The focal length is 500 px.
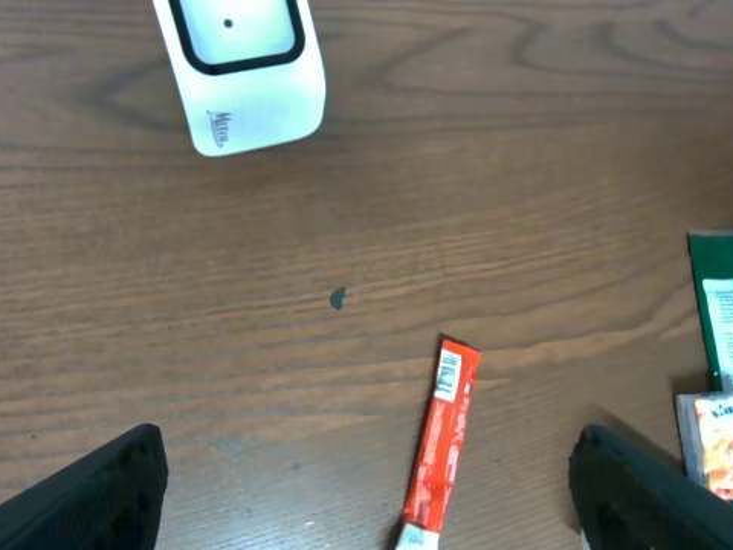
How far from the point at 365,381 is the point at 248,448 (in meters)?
0.09

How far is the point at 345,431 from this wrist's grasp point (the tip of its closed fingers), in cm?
24.2

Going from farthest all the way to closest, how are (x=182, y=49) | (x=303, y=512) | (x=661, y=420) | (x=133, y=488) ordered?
1. (x=661, y=420)
2. (x=303, y=512)
3. (x=182, y=49)
4. (x=133, y=488)

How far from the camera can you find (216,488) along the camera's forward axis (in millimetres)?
302

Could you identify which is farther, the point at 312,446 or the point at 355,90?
the point at 355,90

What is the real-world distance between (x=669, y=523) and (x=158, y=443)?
0.09 meters

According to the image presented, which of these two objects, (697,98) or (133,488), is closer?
(133,488)

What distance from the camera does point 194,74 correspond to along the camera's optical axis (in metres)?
0.28

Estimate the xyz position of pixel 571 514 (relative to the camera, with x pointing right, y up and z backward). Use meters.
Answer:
(0.147, -0.171, -0.352)

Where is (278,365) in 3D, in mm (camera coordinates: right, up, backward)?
(-58, -60, -326)

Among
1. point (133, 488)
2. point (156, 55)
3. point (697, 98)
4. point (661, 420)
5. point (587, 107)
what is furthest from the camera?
point (697, 98)

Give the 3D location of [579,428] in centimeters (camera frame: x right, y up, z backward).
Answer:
(15.8, -11.4, -36.6)

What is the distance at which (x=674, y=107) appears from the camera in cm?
45.2

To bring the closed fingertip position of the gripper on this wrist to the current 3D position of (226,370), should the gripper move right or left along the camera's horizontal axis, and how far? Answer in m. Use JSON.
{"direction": "left", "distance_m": 0.089}

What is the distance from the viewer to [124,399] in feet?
0.98

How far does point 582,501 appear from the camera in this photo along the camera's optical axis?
0.299 feet

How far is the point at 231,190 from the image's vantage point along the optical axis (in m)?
0.34

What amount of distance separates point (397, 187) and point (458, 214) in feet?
0.17

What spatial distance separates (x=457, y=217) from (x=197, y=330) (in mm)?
203

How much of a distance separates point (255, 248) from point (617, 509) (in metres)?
0.29

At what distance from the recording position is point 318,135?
1.196ft

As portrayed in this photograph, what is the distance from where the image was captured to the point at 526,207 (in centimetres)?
39.3

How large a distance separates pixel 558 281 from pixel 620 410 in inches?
4.27

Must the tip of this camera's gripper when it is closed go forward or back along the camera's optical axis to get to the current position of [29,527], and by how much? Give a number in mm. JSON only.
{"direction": "back", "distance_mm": 36}

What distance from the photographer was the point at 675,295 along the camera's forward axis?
41.0 cm

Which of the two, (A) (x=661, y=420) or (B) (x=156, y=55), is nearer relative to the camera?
(B) (x=156, y=55)

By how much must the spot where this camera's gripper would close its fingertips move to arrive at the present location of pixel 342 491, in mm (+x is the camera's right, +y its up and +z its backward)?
(-14, -106, -224)
